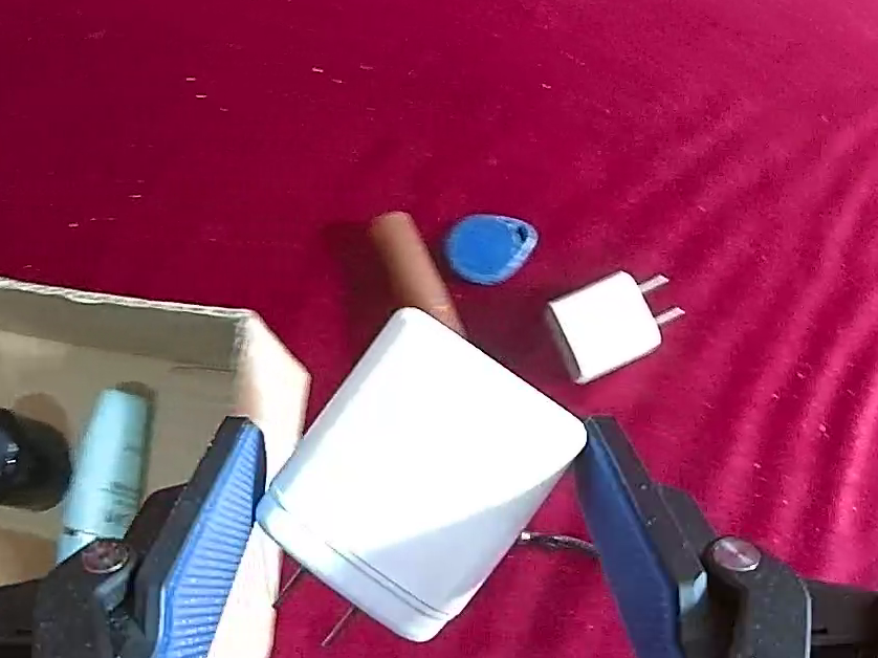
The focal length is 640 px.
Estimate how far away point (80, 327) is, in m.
0.21
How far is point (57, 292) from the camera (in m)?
0.17
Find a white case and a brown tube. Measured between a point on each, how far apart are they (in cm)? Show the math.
White case: at (431, 459), depth: about 10.5 cm
Brown tube: at (395, 237), depth: about 23.6 cm
Gap across the image: about 4.4 cm
Depth gap = 23.6 - 10.5 = 13.1 cm
Distance = sqrt(gap across the image^2 + depth gap^2) = sqrt(4.4^2 + 13.1^2) = 13.8 cm
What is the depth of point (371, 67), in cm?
28.3
